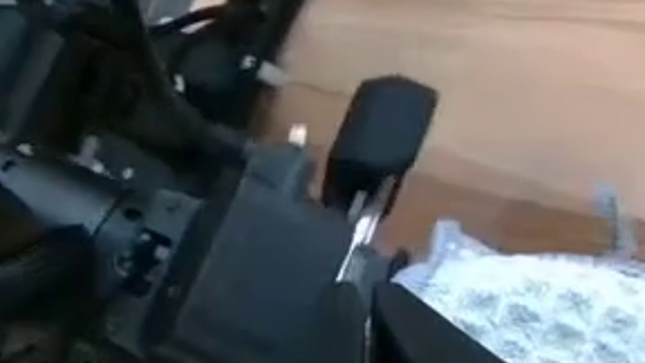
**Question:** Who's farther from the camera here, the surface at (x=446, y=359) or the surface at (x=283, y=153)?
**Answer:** The surface at (x=283, y=153) is more distant.

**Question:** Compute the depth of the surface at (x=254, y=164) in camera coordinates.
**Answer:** I'd estimate 7.4 inches.

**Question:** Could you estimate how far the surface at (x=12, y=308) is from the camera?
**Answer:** Roughly 6.5 inches from the viewpoint.

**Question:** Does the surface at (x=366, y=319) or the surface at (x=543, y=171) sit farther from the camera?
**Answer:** The surface at (x=543, y=171), by depth.

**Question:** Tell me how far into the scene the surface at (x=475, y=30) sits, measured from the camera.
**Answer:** The camera is 13.4 inches from the surface at (x=475, y=30).

